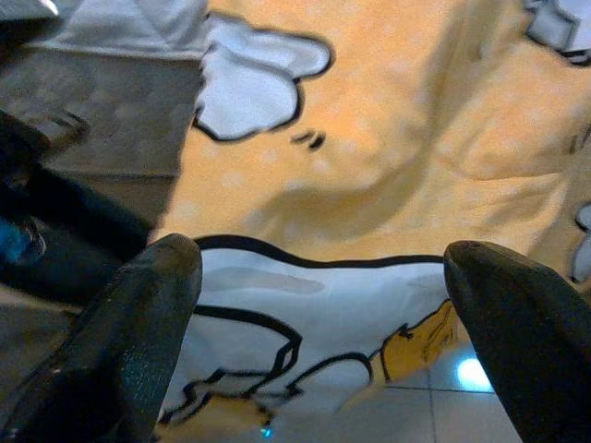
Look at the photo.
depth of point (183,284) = 0.090 m
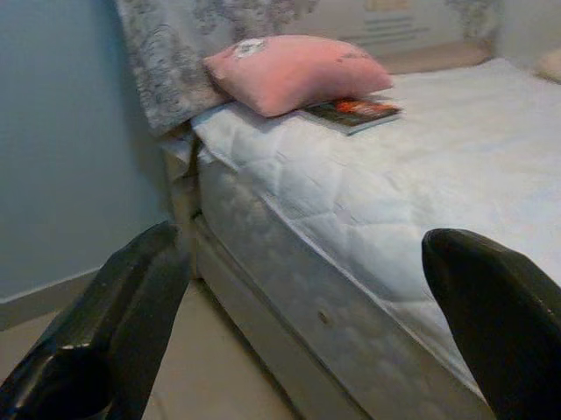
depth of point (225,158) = 0.738 m
